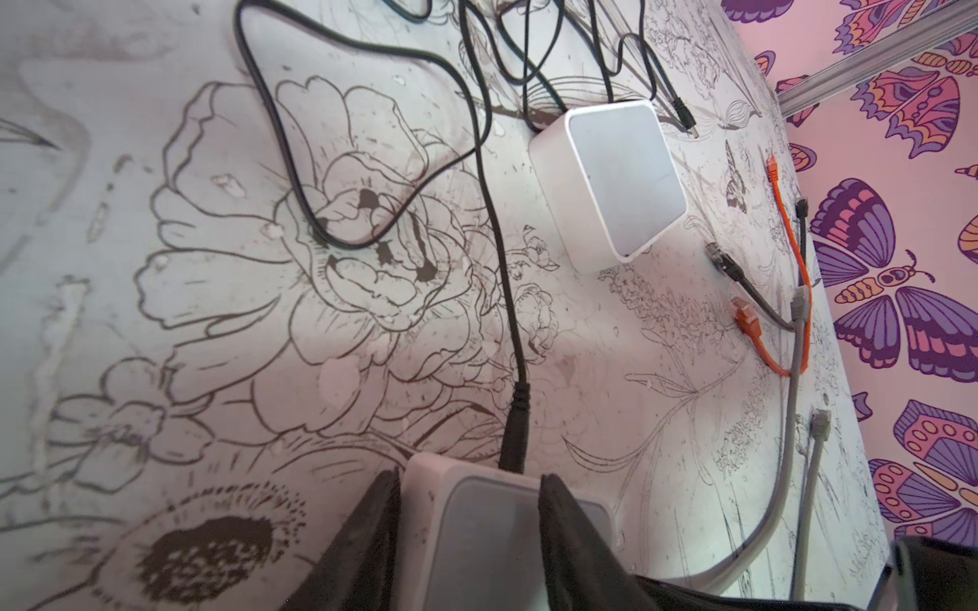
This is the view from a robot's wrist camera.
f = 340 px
(1) i need the depth for the white switch at (487, 533)
I need it in cm. Reply in plain English.
Solution: Roughly 8.4 centimeters.
